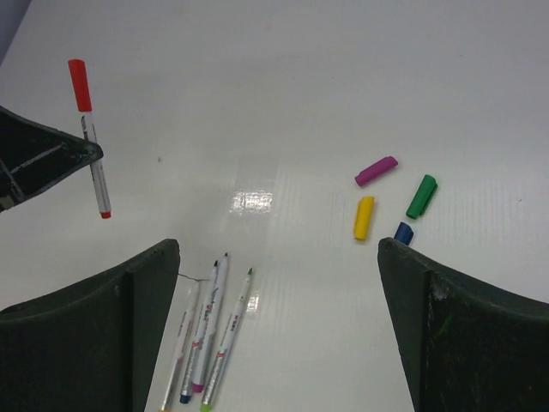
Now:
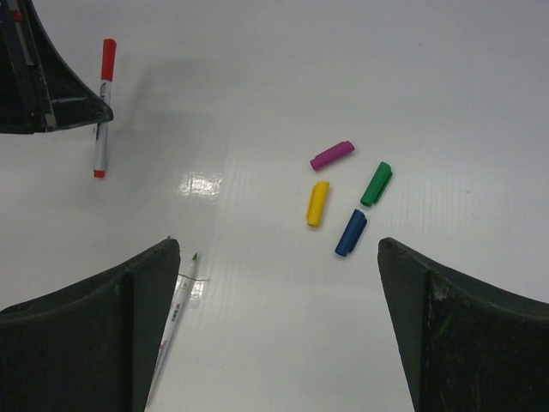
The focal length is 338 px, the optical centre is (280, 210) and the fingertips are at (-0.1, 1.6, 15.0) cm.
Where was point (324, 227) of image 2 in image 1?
[371, 241]
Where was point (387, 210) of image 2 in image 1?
[434, 222]
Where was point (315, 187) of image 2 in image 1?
[360, 202]
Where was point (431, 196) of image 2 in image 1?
[480, 206]
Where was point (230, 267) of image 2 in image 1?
[282, 281]
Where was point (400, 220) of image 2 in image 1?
[448, 231]
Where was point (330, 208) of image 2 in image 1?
[376, 221]
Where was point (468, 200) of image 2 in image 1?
[520, 208]
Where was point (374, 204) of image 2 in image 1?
[420, 216]
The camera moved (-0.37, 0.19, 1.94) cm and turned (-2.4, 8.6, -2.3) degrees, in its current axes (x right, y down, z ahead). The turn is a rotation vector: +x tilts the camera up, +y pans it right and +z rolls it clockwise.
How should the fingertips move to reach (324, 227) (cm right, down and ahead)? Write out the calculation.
In image 1: (371, 241)
Lens distortion: small
Corrected for the turn = (371, 241) rotated by (2.4, -8.6, 2.3) degrees = (317, 229)
Parallax in x = 317 − 324 = -7 px, too small to triangulate
Estimated depth ≈ 30.1 cm
Right of the camera = (x − centre x) × depth / focal length = (324 − 280) × 30.1 / 338 = 3.9 cm
Down from the camera = (y − centre y) × depth / focal length = (227 − 210) × 30.1 / 338 = 1.5 cm
From the fingertips = (right, down, depth) − fingertips = (3.9, 1.5, 30.1) − (-0.1, 1.6, 15.0) = (4.0, -0.1, 15.1) cm
Between the fingers? no
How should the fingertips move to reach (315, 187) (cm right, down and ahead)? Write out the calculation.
In image 1: (360, 202)
Lens distortion: small
Corrected for the turn = (360, 202) rotated by (2.4, -8.6, 2.3) degrees = (309, 190)
Parallax in x = 309 − 315 = -6 px, too small to triangulate
Estimated depth ≈ 30.6 cm
Right of the camera = (x − centre x) × depth / focal length = (315 − 280) × 30.6 / 338 = 3.2 cm
Down from the camera = (y − centre y) × depth / focal length = (187 − 210) × 30.6 / 338 = -2.1 cm
From the fingertips = (right, down, depth) − fingertips = (3.2, -2.1, 30.6) − (-0.1, 1.6, 15.0) = (3.3, -3.7, 15.6) cm
Between the fingers? no
